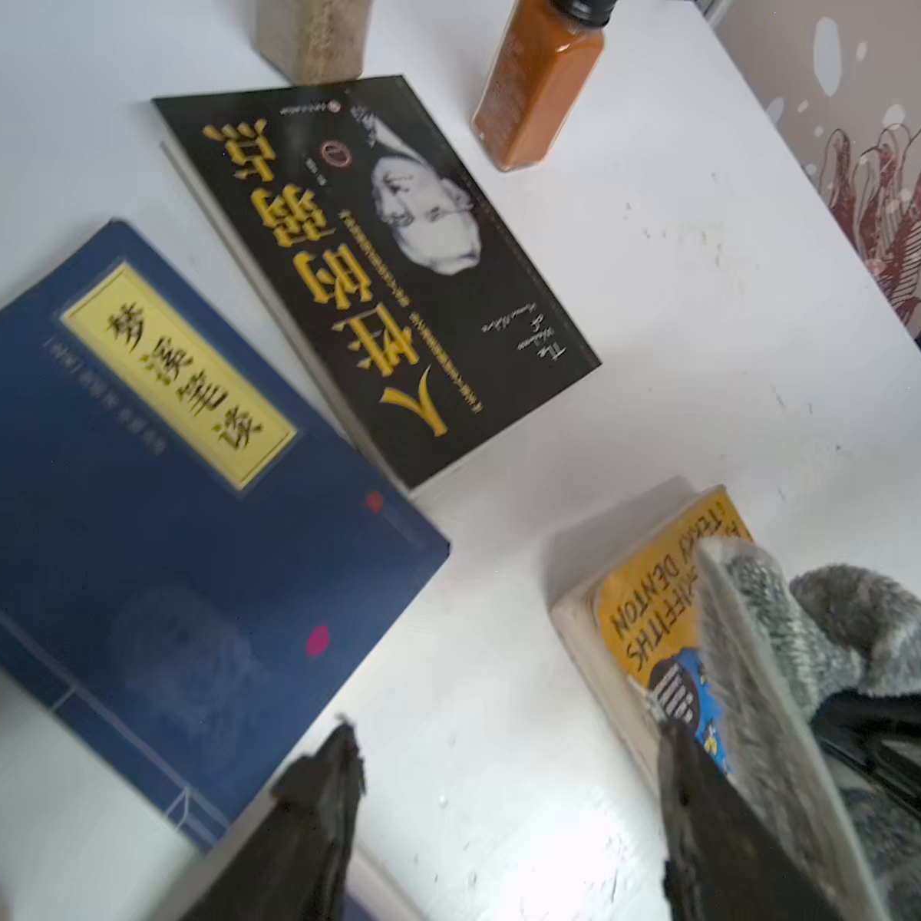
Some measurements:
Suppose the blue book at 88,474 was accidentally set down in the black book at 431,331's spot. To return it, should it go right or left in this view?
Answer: Left.
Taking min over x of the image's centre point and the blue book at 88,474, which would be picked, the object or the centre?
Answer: The object.
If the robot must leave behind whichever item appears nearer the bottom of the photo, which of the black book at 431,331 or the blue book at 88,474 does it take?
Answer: The black book.
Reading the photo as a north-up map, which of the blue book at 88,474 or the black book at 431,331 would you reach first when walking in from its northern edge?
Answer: The black book.
